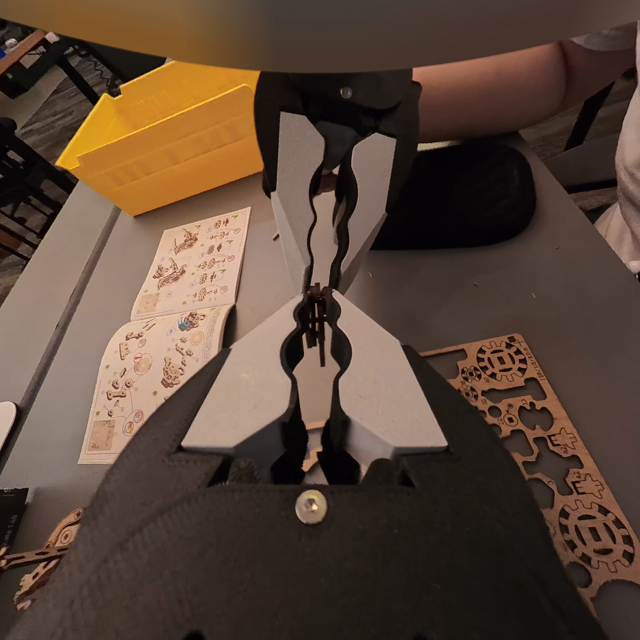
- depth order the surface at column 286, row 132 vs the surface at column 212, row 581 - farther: The surface at column 286, row 132
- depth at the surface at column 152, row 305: 32.1 cm
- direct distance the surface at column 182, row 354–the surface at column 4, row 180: 242.1 cm
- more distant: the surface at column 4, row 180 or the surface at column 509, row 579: The surface at column 4, row 180
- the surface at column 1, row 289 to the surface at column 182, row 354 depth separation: 171.9 cm
